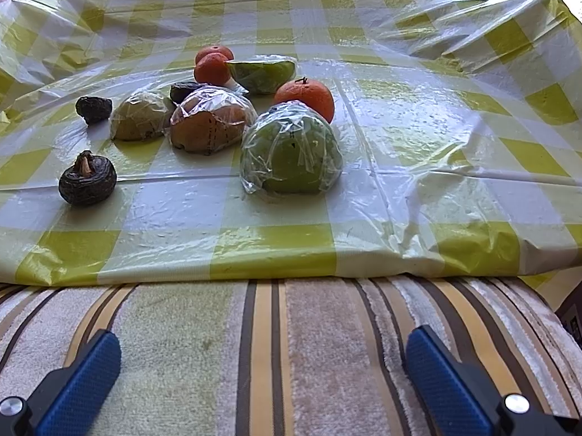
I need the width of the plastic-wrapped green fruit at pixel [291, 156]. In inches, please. The plastic-wrapped green fruit at pixel [291, 156]: about 2.2 inches.
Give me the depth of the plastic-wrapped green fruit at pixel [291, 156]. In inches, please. Somewhere near 7.2 inches.
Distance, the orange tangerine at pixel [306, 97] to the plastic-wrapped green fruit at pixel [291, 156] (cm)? Somewhere around 6.7 centimetres.
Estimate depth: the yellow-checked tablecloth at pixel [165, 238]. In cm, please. 17.5 centimetres.
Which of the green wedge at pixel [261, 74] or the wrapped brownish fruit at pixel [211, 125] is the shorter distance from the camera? The closer one is the wrapped brownish fruit.
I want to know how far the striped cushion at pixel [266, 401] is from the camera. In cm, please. That's 10.3 centimetres.
